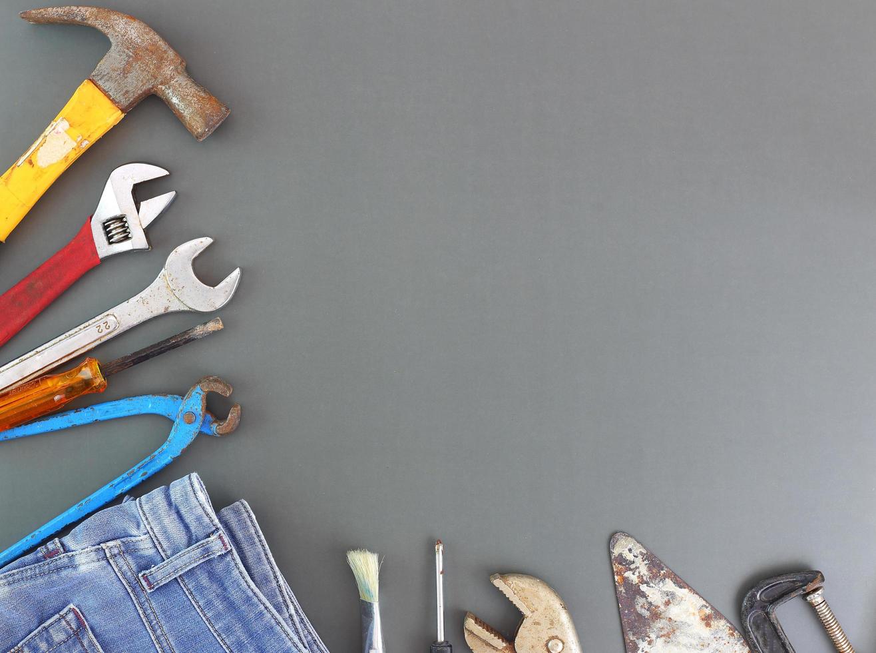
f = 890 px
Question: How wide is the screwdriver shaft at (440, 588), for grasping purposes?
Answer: Approximately 0.005 m.

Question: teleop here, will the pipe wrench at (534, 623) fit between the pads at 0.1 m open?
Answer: Yes.

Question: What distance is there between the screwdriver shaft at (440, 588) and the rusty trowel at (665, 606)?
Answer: Approximately 0.137 m.

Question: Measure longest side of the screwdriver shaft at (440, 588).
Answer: Approximately 0.058 m.

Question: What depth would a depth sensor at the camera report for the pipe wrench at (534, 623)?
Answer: Approximately 0.516 m.

